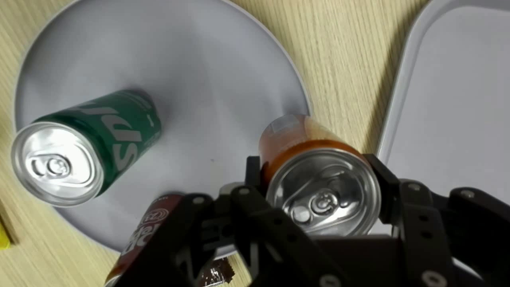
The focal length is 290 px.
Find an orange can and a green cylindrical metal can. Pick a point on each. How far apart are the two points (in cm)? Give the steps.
Orange can: at (319, 180), depth ~ 14.3 cm
Green cylindrical metal can: at (82, 144), depth ~ 17.0 cm
Offset in the image plane ~ 13.3 cm
Depth offset = 17.0 - 14.3 = 2.7 cm
Distance = sqrt(offset in the image plane**2 + depth offset**2) = sqrt(13.3**2 + 2.7**2) = 13.6 cm
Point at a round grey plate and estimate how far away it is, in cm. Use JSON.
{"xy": [188, 50], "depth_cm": 25.4}
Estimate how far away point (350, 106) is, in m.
0.277
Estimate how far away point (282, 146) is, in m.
0.158
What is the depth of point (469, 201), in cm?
11.3
